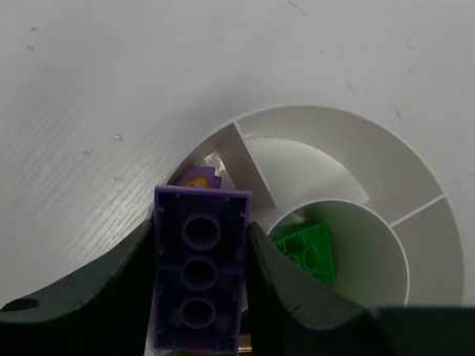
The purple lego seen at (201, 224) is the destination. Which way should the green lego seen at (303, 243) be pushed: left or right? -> left
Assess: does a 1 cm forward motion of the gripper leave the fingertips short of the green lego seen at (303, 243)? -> yes
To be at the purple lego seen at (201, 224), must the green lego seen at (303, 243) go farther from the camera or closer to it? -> closer
